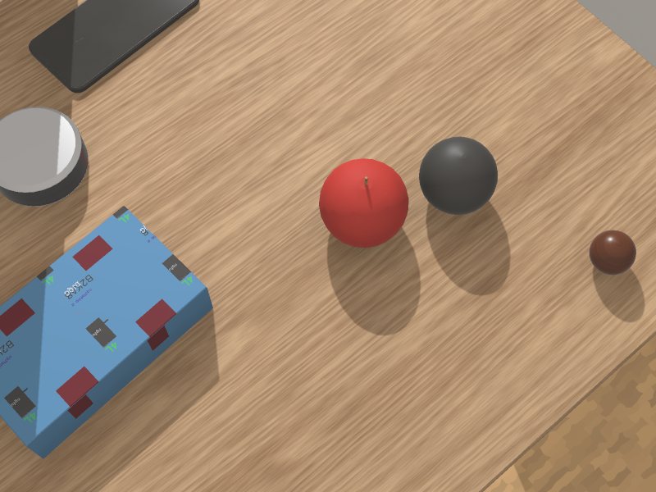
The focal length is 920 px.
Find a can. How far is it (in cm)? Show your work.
Location: (40, 157)
Endpoints: (44, 107), (44, 205)
Apparent span = 205 − 107 = 98 px
True span ≈ 8.6 cm
Distance from the camera = focal length × true span / apparent span = 920 × 8.6 / 98 = 80.7 cm
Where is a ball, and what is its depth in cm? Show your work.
Location: (458, 175)
Endpoints: (419, 175), (497, 175)
Apparent span = 497 − 419 = 78 px
True span ≈ 6.4 cm
Distance from the camera = focal length × true span / apparent span = 920 × 6.4 / 78 = 75.5 cm
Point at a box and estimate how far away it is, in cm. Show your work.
Location: (91, 328)
Endpoints: (36, 277), (129, 381)
Apparent span = √((129 − 36)² + (381 − 277)²) = 140 px
True span ≈ 11.1 cm
Distance from the camera = focal length × true span / apparent span = 920 × 11.1 / 140 = 72.9 cm
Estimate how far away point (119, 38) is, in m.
0.868
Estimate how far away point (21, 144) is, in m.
0.788
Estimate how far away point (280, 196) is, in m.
0.810
